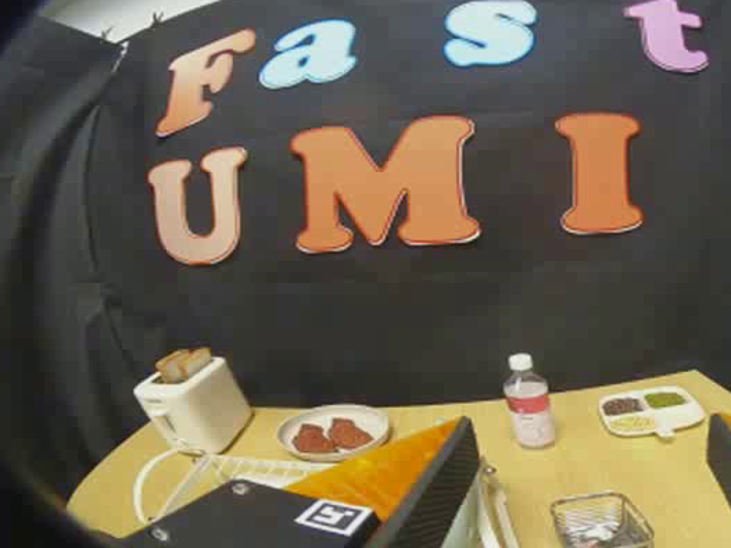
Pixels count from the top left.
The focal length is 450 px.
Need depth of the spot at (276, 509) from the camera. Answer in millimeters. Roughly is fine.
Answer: In camera coordinates, the spot at (276, 509) has a depth of 87 millimetres.
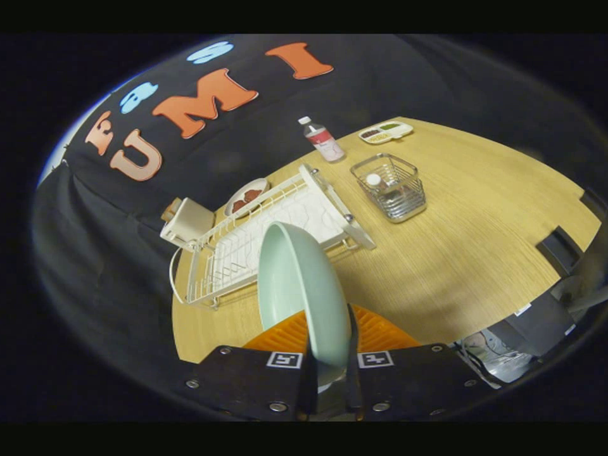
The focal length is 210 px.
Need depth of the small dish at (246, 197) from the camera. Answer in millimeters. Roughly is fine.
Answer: In camera coordinates, the small dish at (246, 197) has a depth of 679 millimetres.
